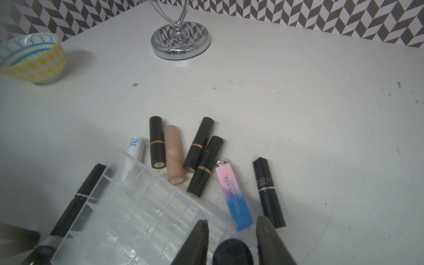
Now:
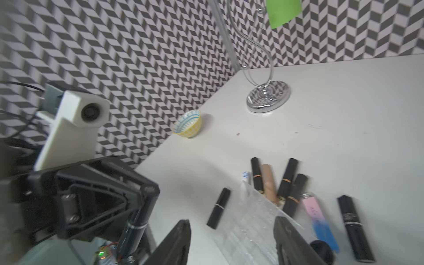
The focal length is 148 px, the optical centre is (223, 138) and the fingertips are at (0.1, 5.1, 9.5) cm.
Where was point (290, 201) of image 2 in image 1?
[201, 173]
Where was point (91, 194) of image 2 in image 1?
out of view
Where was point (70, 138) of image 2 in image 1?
out of view
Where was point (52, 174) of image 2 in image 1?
out of view
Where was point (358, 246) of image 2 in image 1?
[270, 212]
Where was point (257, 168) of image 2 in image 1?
[159, 131]
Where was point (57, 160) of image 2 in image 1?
out of view
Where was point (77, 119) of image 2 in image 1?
out of view
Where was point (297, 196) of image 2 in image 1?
[209, 165]
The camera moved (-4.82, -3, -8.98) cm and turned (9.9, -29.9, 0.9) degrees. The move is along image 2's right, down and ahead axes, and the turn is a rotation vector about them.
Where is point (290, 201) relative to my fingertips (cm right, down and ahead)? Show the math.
Match in image 1: (201, 173)
Lens distortion: small
Without the rotation = (201, 173) rotated by (-9.9, 29.9, -0.9) degrees = (283, 205)
Parallax in x = 283 - 290 = -7 px, too small to triangulate
Depth by eye: about 25.3 cm
Right of the camera: about 11.4 cm
Down from the camera: about 10.0 cm
Offset = (right, down, depth) - fingertips = (11.4, 10.0, 25.3) - (0.1, 5.1, 9.5) = (11.3, 4.9, 15.8) cm
Between the fingers? no
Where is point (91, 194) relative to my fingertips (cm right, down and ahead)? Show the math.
Match in image 1: out of view, so can't triangulate
Depth by eye: about 15.4 cm
Right of the camera: about -13.9 cm
Down from the camera: about 5.5 cm
Offset = (right, down, depth) - fingertips = (-13.9, 5.5, 15.4) - (0.1, 5.1, 9.5) = (-14.0, 0.4, 5.9) cm
Between the fingers? no
